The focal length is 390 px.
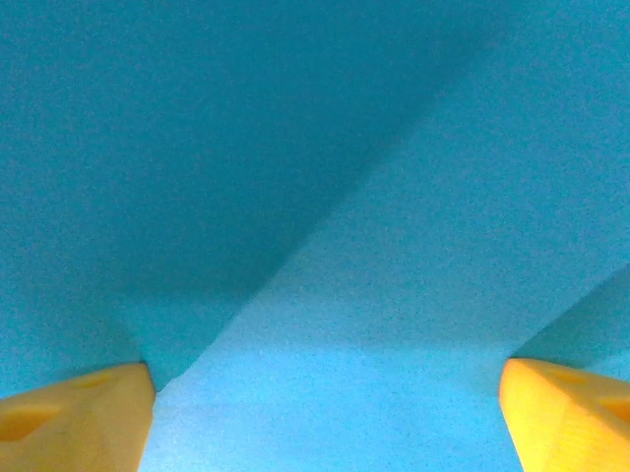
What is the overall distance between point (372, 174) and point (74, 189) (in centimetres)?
5.5

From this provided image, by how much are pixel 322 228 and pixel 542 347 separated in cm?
5.8

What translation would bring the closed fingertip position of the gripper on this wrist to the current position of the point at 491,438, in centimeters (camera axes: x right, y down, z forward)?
(4.4, 1.8, 0.7)

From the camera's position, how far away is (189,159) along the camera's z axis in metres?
0.068

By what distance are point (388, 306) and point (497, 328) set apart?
0.99 inches

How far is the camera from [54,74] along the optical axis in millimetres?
62

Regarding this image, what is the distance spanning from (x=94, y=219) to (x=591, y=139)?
0.090 metres

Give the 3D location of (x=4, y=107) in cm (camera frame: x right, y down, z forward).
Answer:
(-5.3, -2.2, 6.4)

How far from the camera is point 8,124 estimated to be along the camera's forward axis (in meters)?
0.065

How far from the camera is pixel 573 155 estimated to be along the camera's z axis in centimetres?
6.6

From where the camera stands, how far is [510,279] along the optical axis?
3.07 inches

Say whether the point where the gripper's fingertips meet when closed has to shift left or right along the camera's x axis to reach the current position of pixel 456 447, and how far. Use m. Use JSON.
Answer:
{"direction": "right", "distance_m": 0.035}

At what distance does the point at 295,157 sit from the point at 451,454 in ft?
0.298

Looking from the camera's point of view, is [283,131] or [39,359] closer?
[283,131]

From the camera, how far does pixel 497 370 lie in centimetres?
8.9

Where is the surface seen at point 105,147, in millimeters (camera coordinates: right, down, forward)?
(-37, -16, 67)

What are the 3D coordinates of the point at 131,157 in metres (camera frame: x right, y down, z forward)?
(-0.033, -0.014, 0.068)

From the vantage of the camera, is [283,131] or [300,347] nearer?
[283,131]

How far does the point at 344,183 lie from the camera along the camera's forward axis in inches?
2.72

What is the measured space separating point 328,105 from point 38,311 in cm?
7.6

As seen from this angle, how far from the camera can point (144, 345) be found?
0.088m

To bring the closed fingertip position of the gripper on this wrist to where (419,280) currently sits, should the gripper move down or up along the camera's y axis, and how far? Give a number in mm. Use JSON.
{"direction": "up", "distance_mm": 26}

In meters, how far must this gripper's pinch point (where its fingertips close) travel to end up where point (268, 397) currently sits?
0.015

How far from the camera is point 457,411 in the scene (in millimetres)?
96

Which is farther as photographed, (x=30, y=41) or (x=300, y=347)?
(x=300, y=347)
